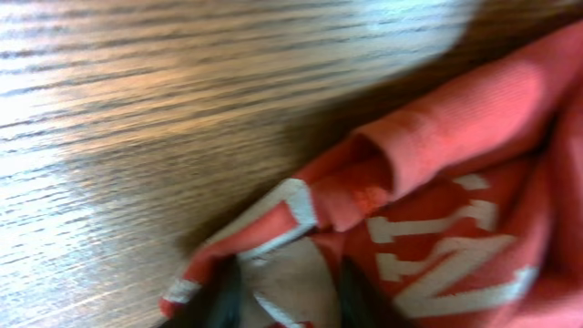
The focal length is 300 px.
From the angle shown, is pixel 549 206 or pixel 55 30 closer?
pixel 55 30

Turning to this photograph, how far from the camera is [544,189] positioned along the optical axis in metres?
0.081

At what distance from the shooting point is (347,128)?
9.1 centimetres

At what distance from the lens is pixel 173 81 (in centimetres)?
6.5

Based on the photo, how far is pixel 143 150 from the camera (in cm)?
7.0

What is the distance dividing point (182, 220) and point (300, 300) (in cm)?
4.1

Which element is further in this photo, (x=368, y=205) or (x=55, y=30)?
(x=368, y=205)

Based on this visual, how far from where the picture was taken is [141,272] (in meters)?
0.089

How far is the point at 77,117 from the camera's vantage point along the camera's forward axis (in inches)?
2.40

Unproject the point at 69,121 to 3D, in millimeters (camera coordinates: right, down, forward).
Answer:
(-46, -9, 61)

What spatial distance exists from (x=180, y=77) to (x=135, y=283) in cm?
6.5

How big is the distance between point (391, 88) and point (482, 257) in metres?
0.053

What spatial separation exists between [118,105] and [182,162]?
0.020 m

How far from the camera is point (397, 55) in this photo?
0.084 meters

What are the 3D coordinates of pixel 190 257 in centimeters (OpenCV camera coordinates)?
(-3.2, 2.9, 9.3)

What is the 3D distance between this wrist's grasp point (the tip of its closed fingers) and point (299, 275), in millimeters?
10

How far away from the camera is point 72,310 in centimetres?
8.6

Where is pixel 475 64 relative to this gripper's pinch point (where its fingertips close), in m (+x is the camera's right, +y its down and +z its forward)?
(0.062, -0.067, 0.003)

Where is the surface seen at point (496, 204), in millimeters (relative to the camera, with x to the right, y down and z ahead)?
(58, 11, 82)

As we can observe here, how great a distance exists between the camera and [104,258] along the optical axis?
81mm

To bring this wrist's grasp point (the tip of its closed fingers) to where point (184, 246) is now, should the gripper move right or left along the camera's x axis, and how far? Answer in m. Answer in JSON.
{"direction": "left", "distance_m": 0.032}

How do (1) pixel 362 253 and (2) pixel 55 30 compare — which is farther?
(1) pixel 362 253

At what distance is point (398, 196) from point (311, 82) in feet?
0.123
